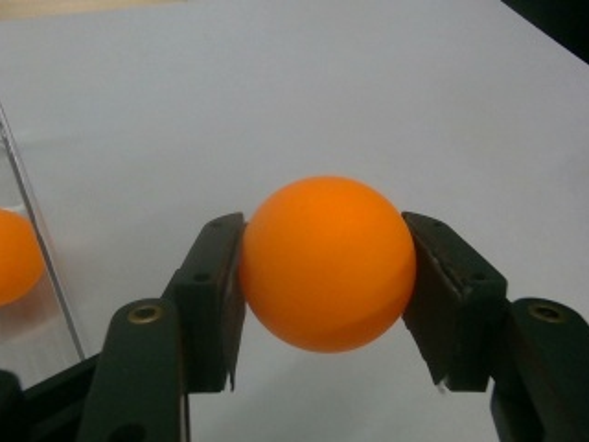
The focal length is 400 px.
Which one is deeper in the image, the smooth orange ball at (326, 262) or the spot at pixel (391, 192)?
spot at pixel (391, 192)
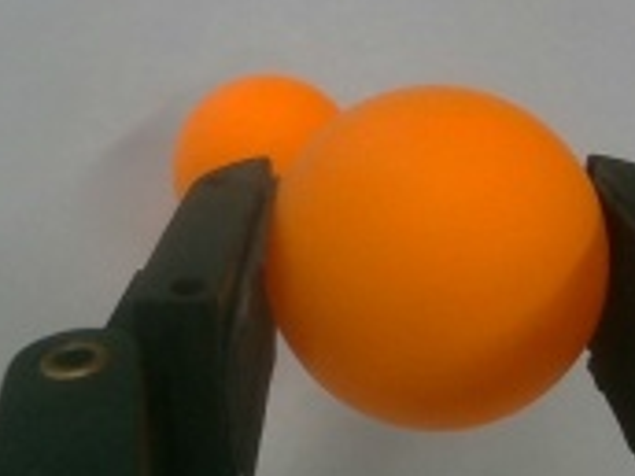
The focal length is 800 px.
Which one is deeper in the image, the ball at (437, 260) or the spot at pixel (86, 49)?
spot at pixel (86, 49)
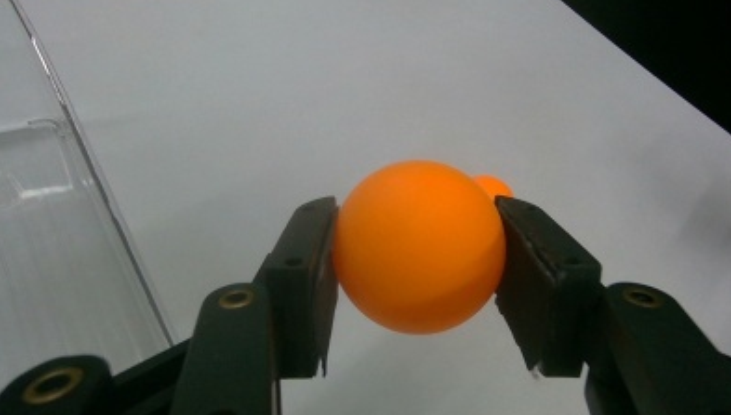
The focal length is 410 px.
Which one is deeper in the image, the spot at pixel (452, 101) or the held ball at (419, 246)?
spot at pixel (452, 101)
